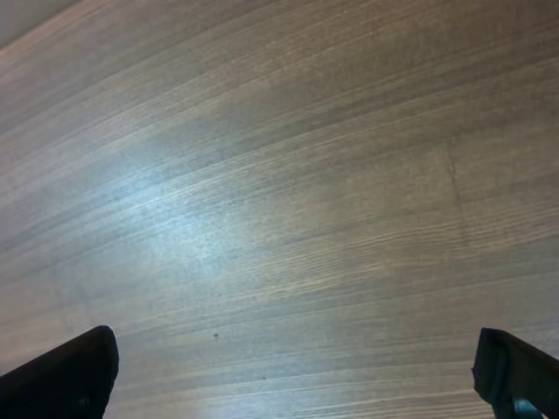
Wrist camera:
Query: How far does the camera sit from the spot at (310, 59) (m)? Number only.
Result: 0.358
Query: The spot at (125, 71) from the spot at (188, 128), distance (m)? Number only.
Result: 0.103
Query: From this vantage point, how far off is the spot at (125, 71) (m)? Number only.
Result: 0.430
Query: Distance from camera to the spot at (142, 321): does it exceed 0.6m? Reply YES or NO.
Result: NO
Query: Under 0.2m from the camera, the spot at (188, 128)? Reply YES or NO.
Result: NO
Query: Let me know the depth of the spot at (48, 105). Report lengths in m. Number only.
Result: 0.471
